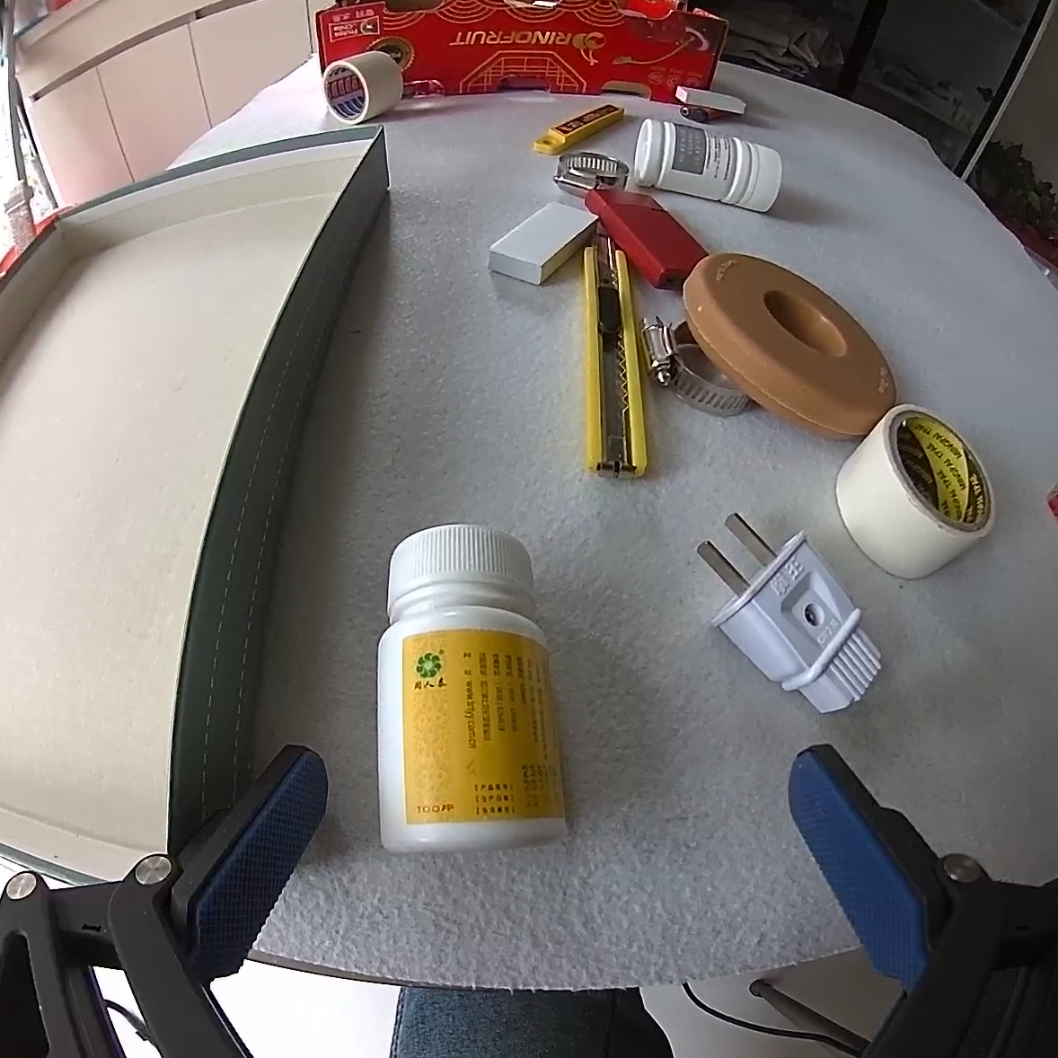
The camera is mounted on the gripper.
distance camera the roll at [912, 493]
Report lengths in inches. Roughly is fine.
About 5 inches.
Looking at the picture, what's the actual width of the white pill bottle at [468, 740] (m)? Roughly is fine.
About 0.03 meters.
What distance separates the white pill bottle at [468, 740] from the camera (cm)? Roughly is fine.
About 9 centimeters.
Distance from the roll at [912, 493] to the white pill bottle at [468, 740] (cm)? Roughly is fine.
About 13 centimeters.
